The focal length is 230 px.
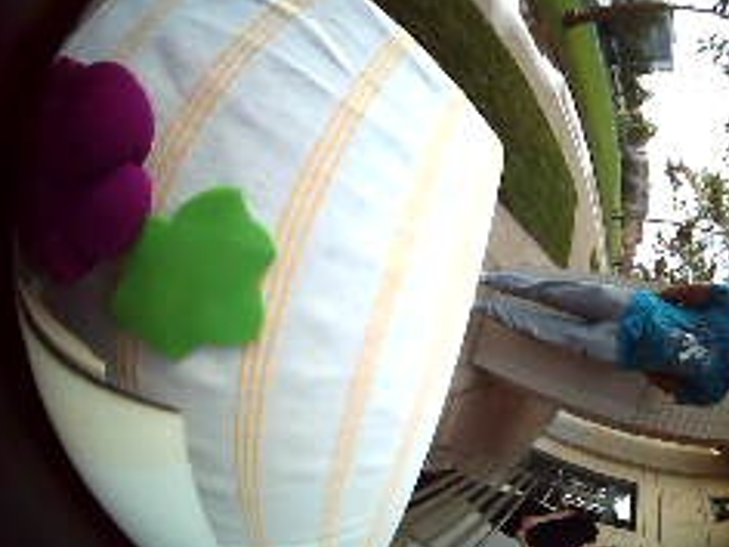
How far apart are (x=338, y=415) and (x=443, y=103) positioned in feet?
0.73

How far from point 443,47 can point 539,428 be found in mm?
5702

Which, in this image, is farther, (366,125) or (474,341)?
(474,341)

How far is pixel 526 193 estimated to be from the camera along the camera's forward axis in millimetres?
1572

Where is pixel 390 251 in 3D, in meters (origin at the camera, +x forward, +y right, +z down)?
(0.137, 0.015, -0.012)

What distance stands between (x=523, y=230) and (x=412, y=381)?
80.05 inches

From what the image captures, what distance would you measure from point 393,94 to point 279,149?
78mm

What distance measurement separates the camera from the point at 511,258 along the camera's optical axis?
5.270 ft

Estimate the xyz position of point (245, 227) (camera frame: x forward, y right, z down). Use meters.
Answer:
(0.092, -0.049, -0.017)

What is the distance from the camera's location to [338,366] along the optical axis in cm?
13.3

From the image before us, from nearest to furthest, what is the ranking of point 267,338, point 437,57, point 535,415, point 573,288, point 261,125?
point 261,125, point 267,338, point 573,288, point 437,57, point 535,415

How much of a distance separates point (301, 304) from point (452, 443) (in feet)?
7.40

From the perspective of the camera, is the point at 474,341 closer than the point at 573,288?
No

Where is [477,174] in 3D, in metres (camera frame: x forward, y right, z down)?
(0.166, 0.091, -0.082)

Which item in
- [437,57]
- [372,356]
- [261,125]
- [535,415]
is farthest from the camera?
[535,415]

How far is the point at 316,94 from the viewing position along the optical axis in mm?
96

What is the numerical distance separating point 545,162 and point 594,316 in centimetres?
186.1

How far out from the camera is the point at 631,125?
2051mm

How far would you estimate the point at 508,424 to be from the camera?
233.5cm

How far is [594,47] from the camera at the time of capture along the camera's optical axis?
1.24 m

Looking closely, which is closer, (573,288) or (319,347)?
(319,347)

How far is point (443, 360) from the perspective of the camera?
0.599 feet

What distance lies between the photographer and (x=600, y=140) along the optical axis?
2.47m
